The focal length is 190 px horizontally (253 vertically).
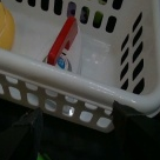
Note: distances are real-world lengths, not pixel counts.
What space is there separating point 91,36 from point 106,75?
7.2 centimetres

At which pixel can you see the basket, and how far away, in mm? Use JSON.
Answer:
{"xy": [41, 37], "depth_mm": 355}

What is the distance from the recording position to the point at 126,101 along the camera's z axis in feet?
0.661

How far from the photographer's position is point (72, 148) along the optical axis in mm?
276

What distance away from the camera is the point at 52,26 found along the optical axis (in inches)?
14.60

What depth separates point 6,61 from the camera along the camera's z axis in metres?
0.194

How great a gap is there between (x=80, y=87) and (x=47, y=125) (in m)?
0.110

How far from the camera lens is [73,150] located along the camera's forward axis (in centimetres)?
27.6

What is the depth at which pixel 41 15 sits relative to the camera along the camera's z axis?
0.366 m

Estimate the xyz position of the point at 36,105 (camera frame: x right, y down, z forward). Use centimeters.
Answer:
(-6.5, 2.8, 26.9)

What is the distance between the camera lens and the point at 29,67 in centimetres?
19.6

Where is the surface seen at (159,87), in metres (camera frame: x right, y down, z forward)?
(0.090, 0.007, 0.216)

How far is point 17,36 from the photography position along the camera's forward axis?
348 mm
